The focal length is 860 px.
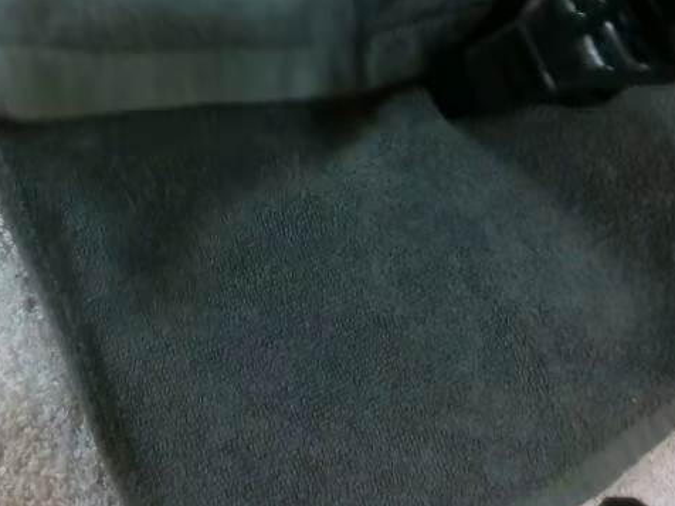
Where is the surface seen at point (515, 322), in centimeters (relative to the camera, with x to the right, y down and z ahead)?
(6.3, 2.5, 30.9)

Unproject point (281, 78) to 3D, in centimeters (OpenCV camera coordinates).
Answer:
(-1.8, -5.8, 28.4)

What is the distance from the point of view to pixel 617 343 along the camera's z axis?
1.064 ft

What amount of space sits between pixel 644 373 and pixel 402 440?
10.3cm

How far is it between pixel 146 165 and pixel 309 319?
0.234 ft

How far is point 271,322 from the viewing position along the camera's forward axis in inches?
10.84

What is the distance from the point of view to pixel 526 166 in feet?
1.04

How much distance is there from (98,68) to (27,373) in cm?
9.3

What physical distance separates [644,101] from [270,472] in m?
0.20

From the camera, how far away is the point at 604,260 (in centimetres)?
32.6

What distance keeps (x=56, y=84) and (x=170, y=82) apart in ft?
0.11

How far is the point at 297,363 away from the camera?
10.90 inches

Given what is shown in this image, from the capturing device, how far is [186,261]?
26.8 cm

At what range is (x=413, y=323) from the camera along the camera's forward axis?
29.4 cm

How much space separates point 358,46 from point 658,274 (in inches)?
5.76

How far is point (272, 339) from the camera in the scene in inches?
10.82

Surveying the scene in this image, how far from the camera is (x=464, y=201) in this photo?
306 millimetres

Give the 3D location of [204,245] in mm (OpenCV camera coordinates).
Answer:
(-42, -2, 270)
